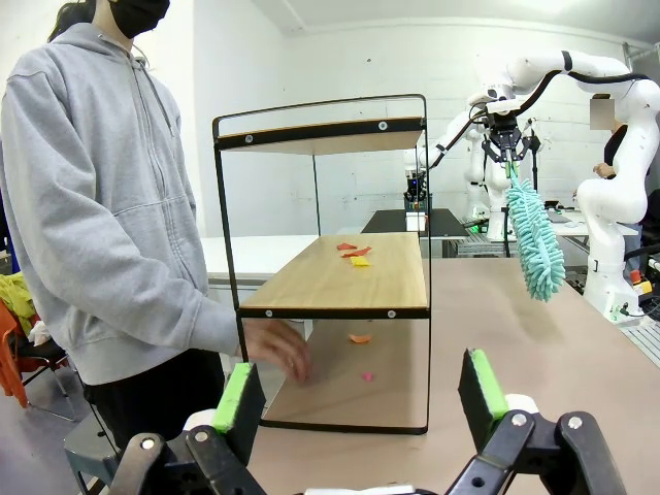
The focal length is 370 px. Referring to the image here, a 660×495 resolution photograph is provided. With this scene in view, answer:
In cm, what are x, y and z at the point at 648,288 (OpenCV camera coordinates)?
(99.2, 10.8, 86.0)

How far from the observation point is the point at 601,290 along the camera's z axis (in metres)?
0.836

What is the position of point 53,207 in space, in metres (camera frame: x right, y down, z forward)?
(-0.316, -0.052, 0.343)

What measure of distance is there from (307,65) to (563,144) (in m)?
2.784

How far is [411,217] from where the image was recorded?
2169 millimetres

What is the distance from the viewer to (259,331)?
0.476m

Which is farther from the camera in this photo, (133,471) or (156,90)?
(156,90)

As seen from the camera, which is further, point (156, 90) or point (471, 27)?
point (471, 27)

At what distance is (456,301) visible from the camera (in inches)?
30.06

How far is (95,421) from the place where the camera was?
0.999m

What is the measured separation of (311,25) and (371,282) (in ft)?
12.497

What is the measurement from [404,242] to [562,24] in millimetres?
4100

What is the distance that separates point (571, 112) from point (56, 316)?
4266 mm

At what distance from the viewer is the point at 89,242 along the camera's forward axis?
1.204ft

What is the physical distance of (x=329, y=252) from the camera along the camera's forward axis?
1.938 ft

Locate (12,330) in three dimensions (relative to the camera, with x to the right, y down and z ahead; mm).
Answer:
(-1736, 422, 1487)

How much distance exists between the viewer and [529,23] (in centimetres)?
304.0

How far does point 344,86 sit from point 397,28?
2.766 feet

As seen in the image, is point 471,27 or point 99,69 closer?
point 99,69

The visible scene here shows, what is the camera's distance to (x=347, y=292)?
1.325 ft

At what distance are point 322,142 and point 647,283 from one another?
115.1 cm

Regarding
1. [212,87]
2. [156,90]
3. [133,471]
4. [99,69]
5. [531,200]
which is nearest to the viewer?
[133,471]

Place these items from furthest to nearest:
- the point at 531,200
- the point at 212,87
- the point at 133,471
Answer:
the point at 212,87 > the point at 531,200 > the point at 133,471
